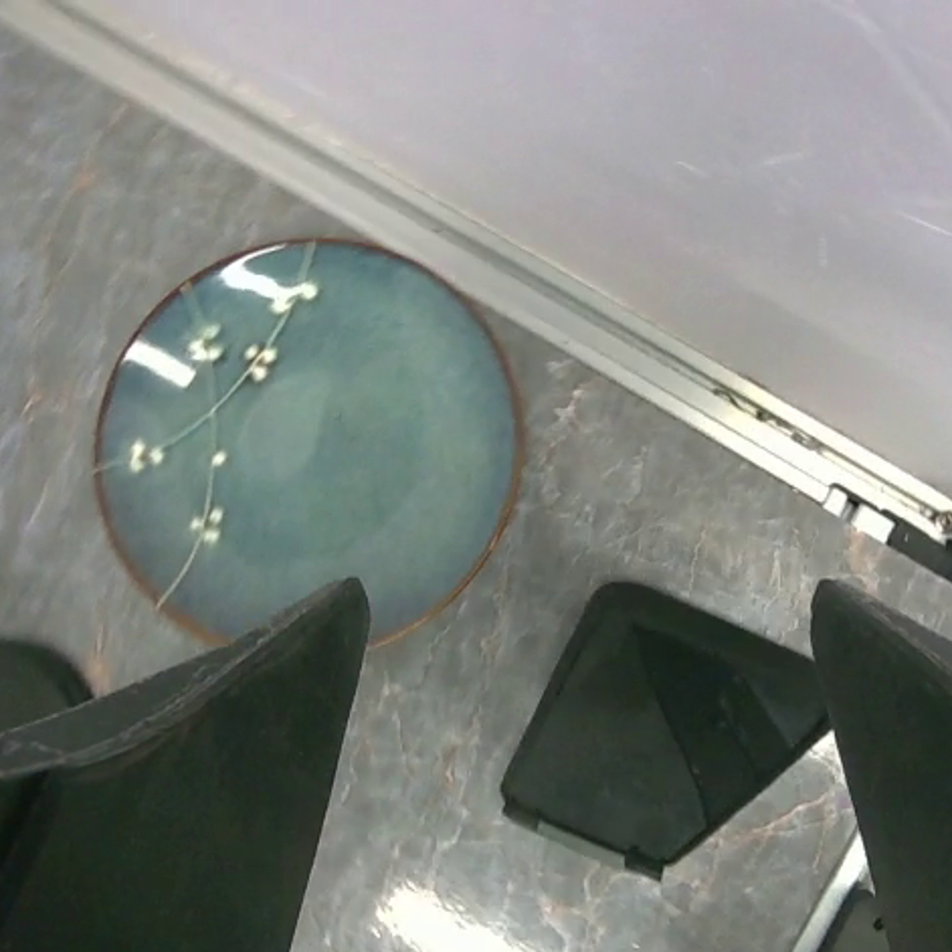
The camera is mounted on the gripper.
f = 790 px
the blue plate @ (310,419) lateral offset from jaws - Left by 15 centimeters.
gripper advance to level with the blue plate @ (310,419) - 21 centimeters.
